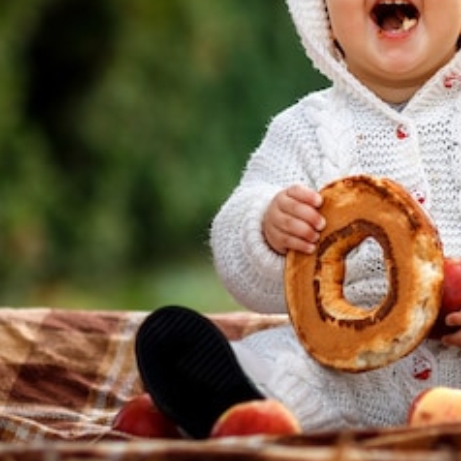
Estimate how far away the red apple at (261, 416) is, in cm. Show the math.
Edge pixels: (210, 433), (301, 430)
True size ~ 12.9 cm
Apparent size = sqrt((301 - 210)**2 + (433 - 430)**2) = 91 px
Focal length ~ 1560 px
Distance = focal length * true size / apparent size = 1560 * 12.9 / 91 = 221.1 cm
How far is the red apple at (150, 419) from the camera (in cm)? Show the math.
Edge pixels: (112, 428), (176, 428)
True size ~ 10.2 cm
Apparent size = 176 - 112 = 64 px
Distance = focal length * true size / apparent size = 1560 * 10.2 / 64 = 248.6 cm
